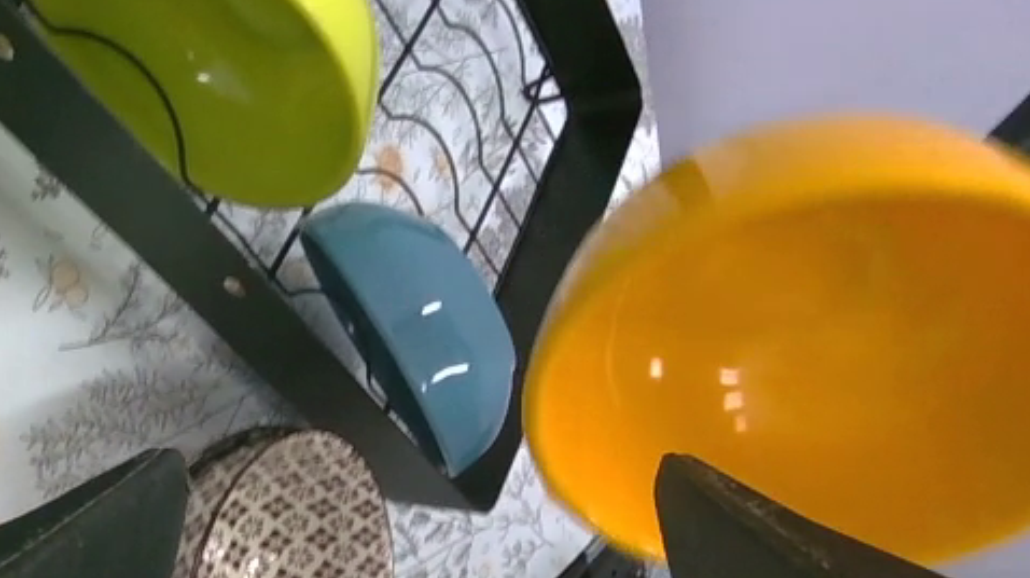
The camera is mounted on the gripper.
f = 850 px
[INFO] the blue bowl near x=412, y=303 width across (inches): 2.0
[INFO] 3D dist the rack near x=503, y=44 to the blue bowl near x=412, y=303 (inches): 10.1
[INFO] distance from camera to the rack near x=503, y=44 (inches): 18.8
